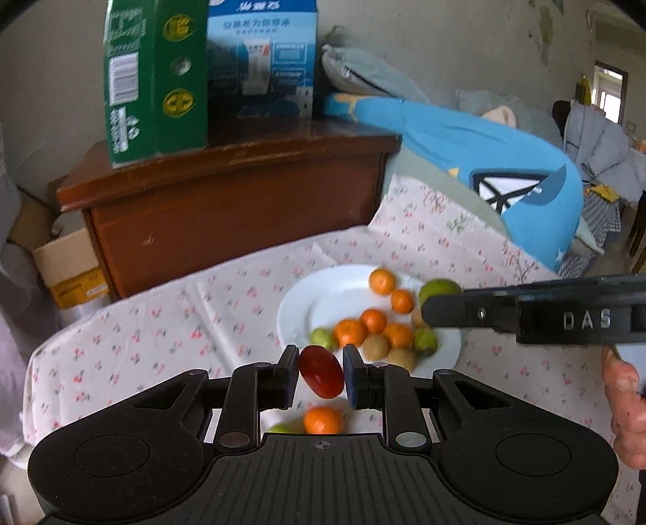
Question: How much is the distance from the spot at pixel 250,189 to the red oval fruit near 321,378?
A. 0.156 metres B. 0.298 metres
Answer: B

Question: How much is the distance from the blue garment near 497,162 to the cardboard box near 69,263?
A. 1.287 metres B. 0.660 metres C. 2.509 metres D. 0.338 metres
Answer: B

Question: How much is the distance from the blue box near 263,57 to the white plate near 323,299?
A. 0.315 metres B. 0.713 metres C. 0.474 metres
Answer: C

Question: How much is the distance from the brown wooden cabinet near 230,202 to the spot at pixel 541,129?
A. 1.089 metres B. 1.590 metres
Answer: B

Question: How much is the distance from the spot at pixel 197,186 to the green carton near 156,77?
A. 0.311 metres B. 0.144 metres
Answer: B

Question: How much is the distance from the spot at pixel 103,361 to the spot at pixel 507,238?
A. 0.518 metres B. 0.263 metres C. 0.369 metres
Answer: A

